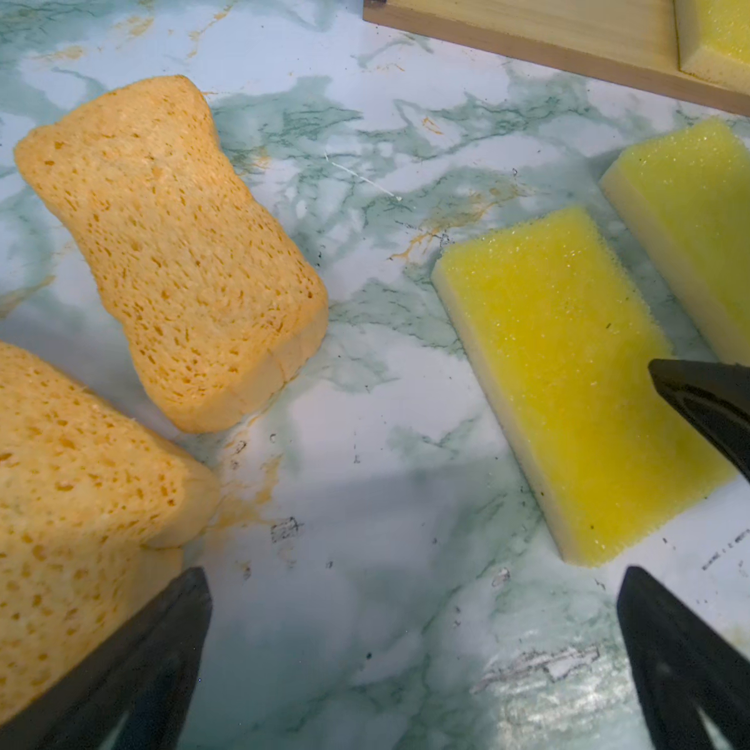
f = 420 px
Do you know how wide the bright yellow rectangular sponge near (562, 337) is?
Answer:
Approximately 75 millimeters.
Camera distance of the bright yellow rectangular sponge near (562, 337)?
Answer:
The bright yellow rectangular sponge near (562, 337) sits about 159 millimeters away.
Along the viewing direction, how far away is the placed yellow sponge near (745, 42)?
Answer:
The depth is 228 millimeters.
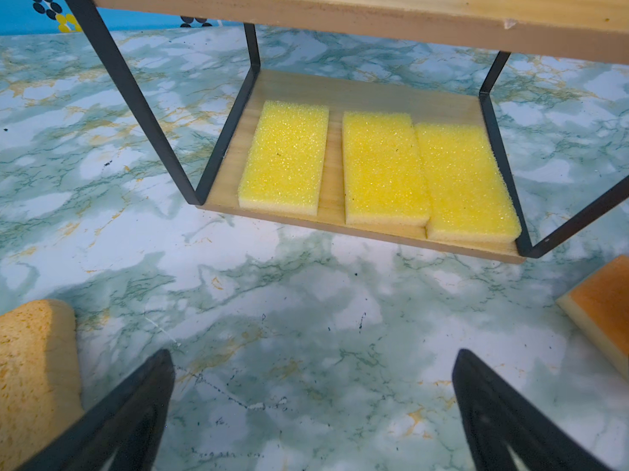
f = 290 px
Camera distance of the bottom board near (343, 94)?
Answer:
The bottom board near (343, 94) sits about 346 millimeters away.
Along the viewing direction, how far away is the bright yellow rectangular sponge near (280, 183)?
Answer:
The depth is 245 millimeters.
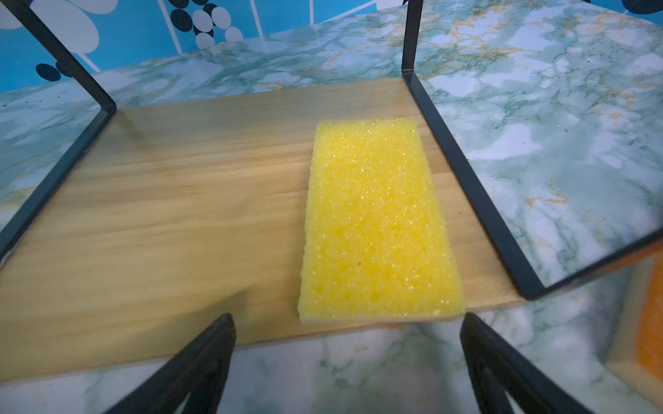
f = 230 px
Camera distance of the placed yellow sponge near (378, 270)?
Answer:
The placed yellow sponge near (378, 270) sits about 99 millimeters away.
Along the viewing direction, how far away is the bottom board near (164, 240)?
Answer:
The depth is 136 millimeters.
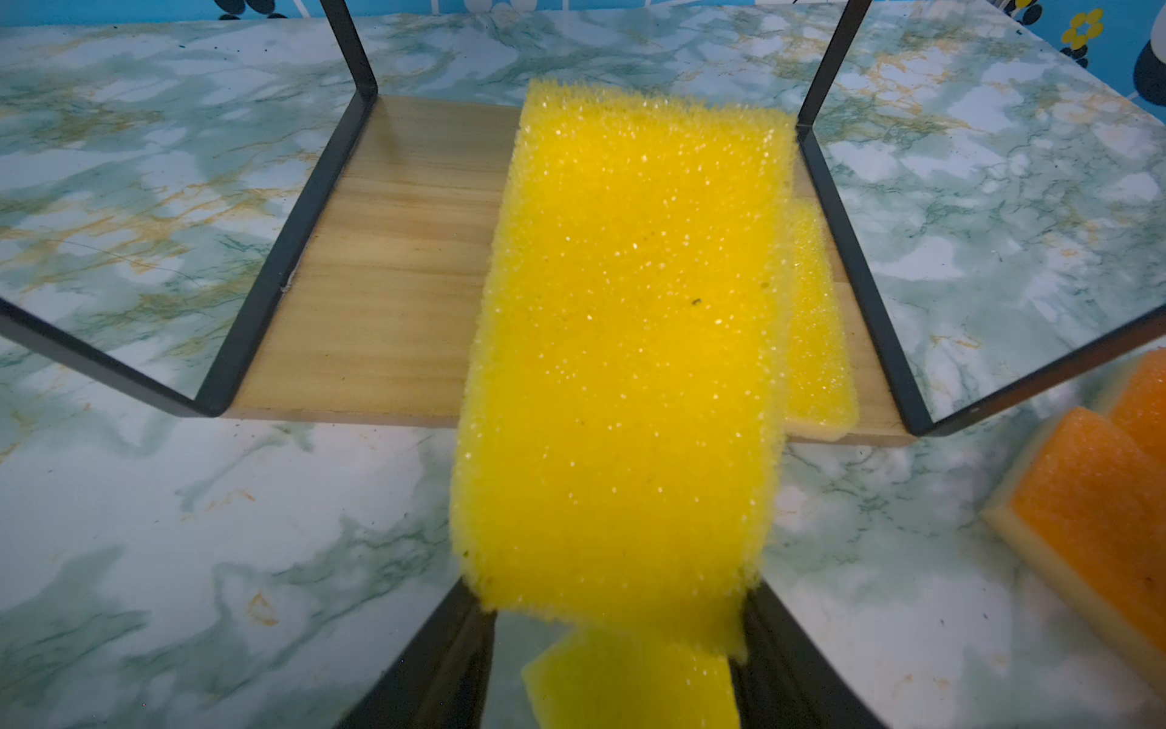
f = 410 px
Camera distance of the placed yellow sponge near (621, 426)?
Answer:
The placed yellow sponge near (621, 426) sits about 83 millimeters away.
